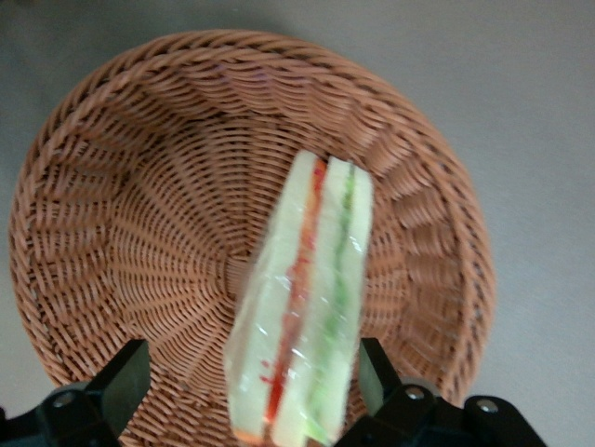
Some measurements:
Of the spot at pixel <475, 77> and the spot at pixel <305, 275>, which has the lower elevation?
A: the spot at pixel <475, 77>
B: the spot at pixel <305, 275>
A

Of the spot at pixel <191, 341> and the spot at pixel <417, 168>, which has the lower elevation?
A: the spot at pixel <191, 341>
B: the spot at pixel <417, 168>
A

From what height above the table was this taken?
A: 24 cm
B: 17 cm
A

